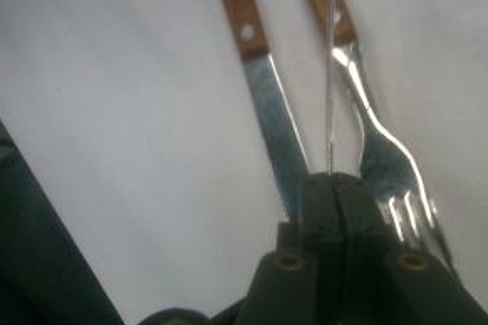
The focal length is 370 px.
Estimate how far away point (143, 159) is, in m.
0.169
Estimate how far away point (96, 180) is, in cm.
17.3
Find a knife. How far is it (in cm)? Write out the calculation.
Location: (282, 141)
Opposite edges: (254, 98), (282, 90)
Size in the image = sqrt((282 - 254)^2 + (98 - 90)^2) = 29 px
Actual size ≈ 1.2 cm
Depth = focal length * actual size / size in the image = 370 * 1.2 / 29 = 15.3 cm
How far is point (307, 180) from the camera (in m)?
0.110
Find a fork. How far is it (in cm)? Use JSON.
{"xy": [391, 173], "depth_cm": 14.5}
